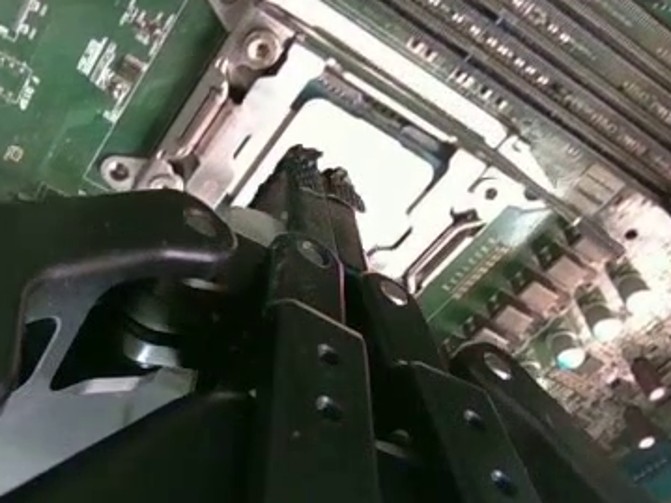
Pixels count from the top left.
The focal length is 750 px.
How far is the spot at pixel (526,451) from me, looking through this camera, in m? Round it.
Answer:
~0.11 metres.
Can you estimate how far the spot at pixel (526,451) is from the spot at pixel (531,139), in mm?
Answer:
~104 millimetres.
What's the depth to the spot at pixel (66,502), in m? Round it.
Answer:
~0.06 metres.
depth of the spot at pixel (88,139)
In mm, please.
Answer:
~186 millimetres.
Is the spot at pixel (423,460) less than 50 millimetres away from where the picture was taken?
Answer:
No.
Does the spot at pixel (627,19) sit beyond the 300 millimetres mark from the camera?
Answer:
No.
